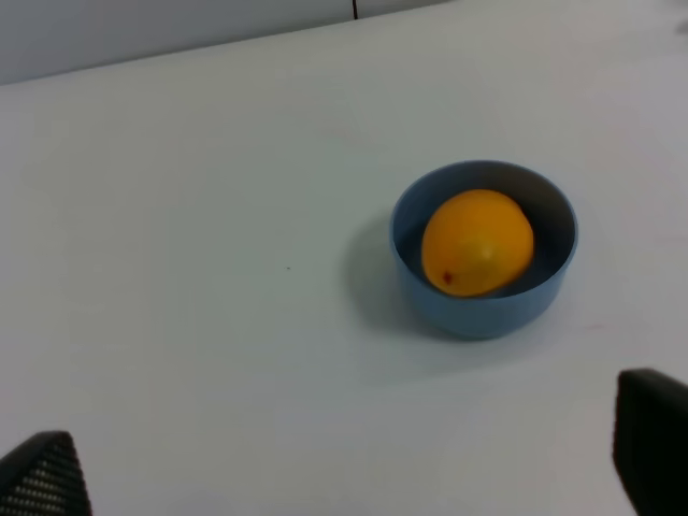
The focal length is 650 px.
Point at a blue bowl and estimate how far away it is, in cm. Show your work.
Position in the image: (490, 316)
Edge pixels: (398, 270), (576, 223)
Size in pixels = √((576 − 398)² + (270 − 223)²) = 184 px
Actual size ≈ 11.4 cm
Depth = focal length × actual size / size in pixels = 650 × 11.4 / 184 = 40.3 cm
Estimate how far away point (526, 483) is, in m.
0.363
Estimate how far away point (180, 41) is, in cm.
69.1
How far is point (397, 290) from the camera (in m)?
0.457
